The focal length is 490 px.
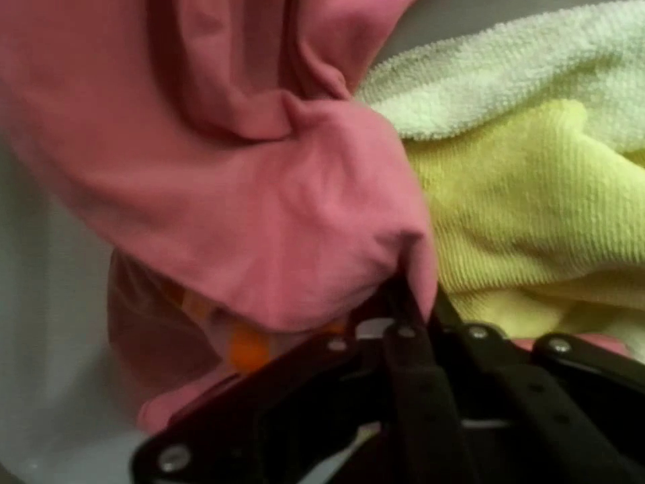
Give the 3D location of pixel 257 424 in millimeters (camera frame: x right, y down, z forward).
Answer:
(-12, 34, 93)

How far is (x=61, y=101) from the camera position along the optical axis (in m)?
0.135

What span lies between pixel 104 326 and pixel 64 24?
141 mm

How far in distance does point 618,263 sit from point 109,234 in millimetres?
156

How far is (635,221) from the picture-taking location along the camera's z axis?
0.475 feet

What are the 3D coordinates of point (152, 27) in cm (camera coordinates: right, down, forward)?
(-4.9, -6.2, 14.3)

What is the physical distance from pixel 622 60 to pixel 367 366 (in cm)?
11.8

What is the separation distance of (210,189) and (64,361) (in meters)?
0.125

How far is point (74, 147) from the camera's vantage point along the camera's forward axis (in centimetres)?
13.7

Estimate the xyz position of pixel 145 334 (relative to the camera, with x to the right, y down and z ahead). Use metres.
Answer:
(-0.082, 0.043, 0.230)

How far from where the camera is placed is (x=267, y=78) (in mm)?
161

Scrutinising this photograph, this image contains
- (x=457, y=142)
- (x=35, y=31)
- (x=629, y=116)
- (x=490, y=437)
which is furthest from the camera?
(x=457, y=142)

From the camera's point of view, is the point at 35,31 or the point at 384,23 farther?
the point at 384,23

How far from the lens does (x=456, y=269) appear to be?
182 millimetres

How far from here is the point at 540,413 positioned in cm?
8.9

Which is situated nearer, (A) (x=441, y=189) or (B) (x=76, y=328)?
(A) (x=441, y=189)

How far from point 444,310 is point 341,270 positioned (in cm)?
3.4

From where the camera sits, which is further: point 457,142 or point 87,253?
point 87,253

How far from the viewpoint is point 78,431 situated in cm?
22.6

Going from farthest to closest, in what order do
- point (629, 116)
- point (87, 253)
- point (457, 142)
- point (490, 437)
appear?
point (87, 253), point (457, 142), point (629, 116), point (490, 437)

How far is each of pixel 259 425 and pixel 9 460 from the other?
0.175 metres

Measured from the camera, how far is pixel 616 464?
0.074m

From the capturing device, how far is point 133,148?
145 mm
